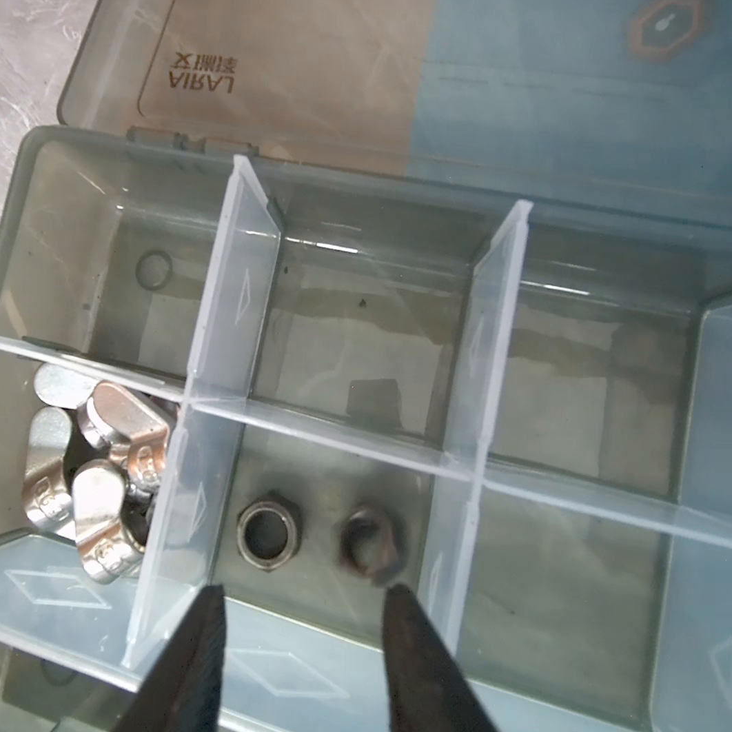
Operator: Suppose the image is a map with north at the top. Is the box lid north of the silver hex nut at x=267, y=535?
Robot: yes
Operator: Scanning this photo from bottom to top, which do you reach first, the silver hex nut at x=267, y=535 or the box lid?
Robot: the silver hex nut
